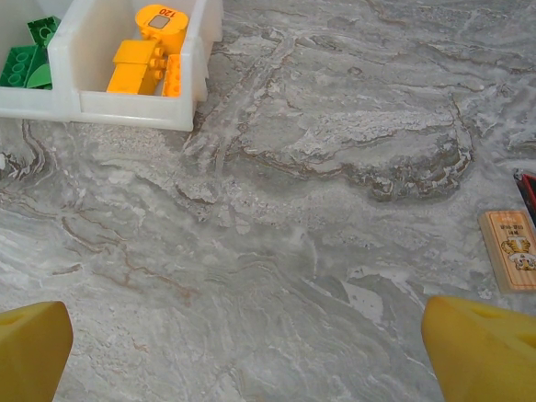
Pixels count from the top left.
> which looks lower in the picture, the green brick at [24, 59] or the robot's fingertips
The robot's fingertips.
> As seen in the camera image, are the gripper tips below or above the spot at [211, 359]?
Above.
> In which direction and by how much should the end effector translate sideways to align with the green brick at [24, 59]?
23.9cm to the left.
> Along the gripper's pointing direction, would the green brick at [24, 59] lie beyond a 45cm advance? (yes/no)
No.
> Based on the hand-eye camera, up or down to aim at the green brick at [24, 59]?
Up.
